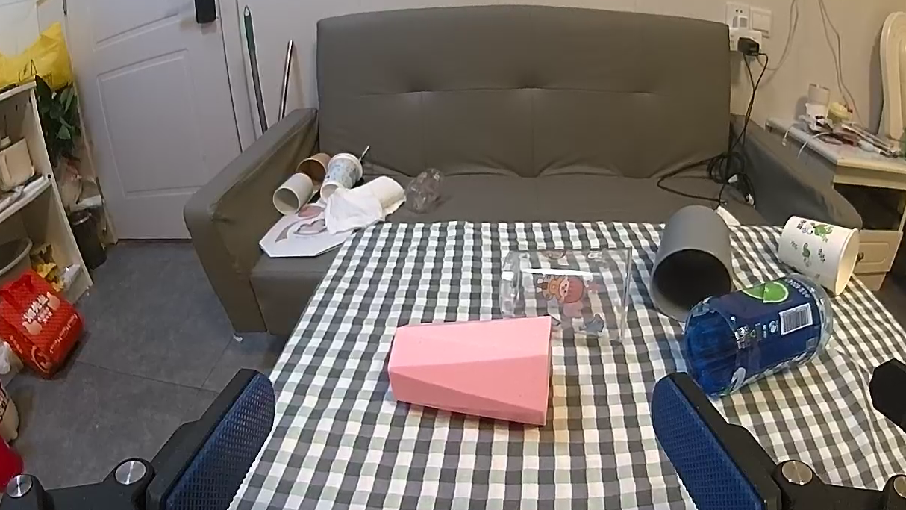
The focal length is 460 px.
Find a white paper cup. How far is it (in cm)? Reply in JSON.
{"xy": [294, 193], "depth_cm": 104.0}
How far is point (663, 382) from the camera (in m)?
0.103
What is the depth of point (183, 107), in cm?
134.8
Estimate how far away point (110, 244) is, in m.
1.619
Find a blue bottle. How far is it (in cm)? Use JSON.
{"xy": [746, 334], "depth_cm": 24.9}
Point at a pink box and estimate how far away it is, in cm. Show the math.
Location: (485, 367)
Endpoints: (469, 413), (470, 321)
Size in the image = √((470 - 469)² + (413 - 321)²) = 92 px
Physical size ≈ 5.6 cm
Depth = focal length × physical size / size in the image = 460 × 5.6 / 92 = 28.0 cm
